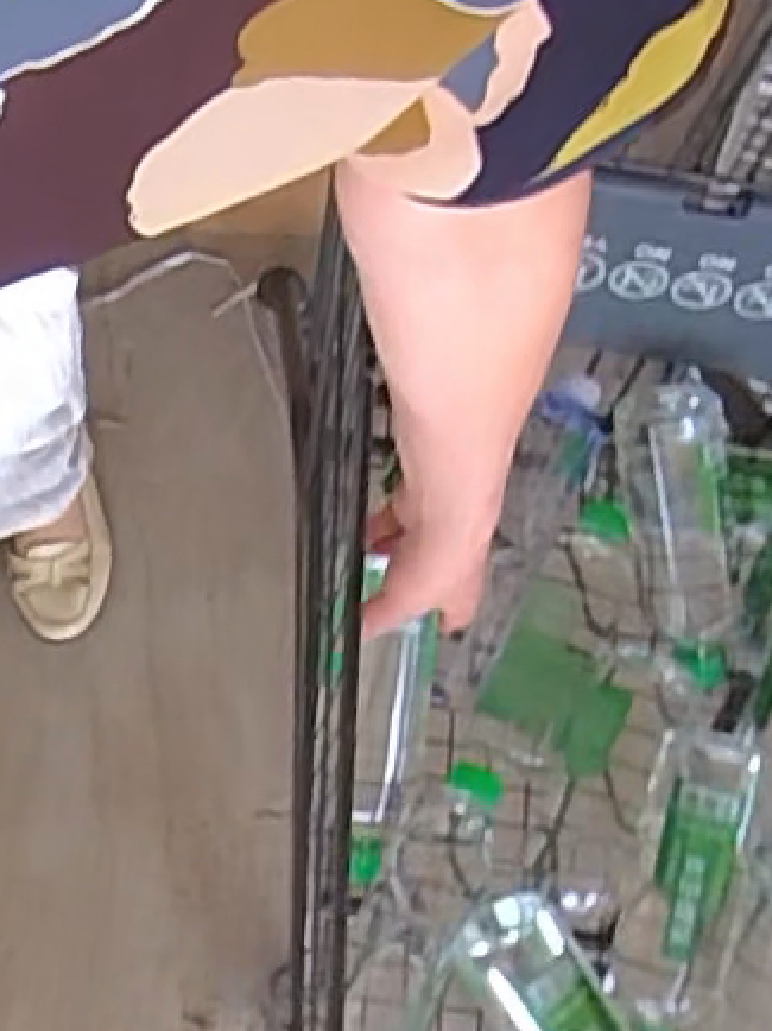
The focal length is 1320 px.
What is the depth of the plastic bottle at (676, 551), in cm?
86.3
